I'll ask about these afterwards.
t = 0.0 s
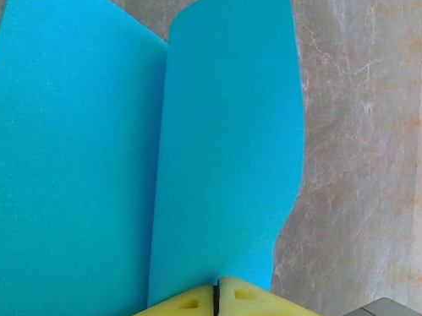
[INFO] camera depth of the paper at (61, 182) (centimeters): 6
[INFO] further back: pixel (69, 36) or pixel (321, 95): pixel (321, 95)
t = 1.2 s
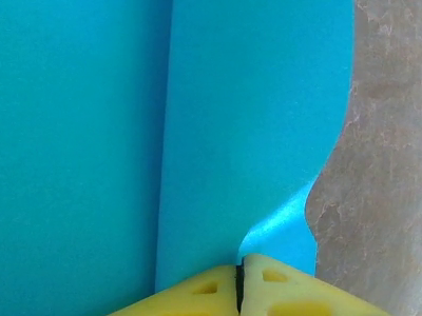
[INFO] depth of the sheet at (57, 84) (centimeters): 6
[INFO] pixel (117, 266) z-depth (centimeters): 8
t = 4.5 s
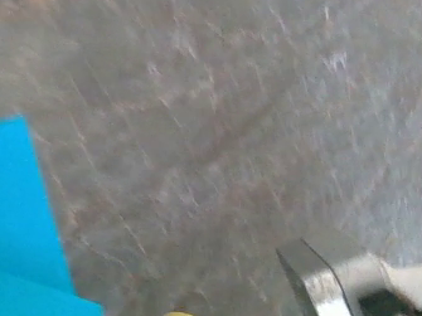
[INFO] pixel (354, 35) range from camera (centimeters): 33
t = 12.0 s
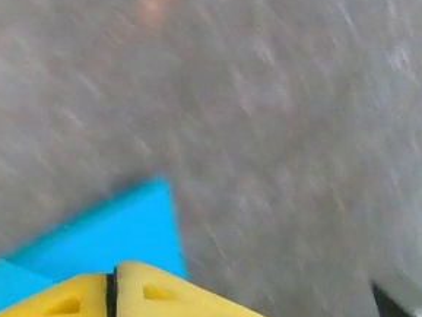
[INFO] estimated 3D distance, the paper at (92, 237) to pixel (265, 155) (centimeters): 10
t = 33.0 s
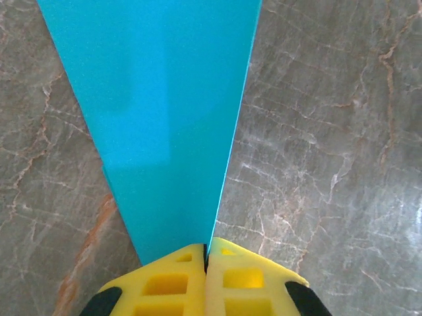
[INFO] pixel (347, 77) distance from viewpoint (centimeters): 14
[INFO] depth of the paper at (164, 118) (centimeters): 10
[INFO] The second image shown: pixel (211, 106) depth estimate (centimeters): 7
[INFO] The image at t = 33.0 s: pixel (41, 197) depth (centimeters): 9
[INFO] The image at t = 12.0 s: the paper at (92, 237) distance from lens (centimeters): 17
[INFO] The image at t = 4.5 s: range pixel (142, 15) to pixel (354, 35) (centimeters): 19
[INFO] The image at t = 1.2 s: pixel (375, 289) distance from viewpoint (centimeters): 22
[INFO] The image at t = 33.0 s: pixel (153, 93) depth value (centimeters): 11
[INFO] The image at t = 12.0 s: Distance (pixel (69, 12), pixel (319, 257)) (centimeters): 17
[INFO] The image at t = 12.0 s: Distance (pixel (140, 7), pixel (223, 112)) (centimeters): 6
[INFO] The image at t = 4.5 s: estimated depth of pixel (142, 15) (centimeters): 18
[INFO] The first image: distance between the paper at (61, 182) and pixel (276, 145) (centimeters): 5
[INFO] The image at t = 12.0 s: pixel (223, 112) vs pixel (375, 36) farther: pixel (375, 36)
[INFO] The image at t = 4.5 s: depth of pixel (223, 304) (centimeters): 22
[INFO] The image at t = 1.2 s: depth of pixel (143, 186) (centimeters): 8
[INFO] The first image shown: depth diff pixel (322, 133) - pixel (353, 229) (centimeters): -6
